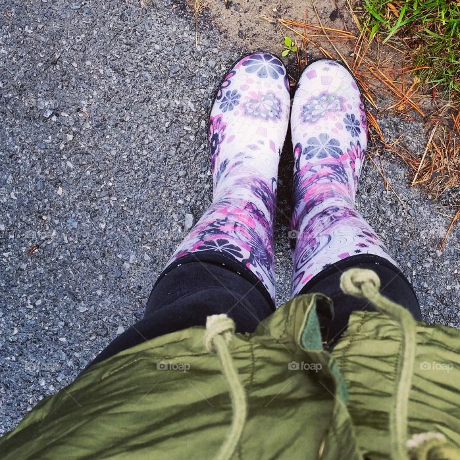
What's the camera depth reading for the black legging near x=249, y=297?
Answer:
~61.9 cm
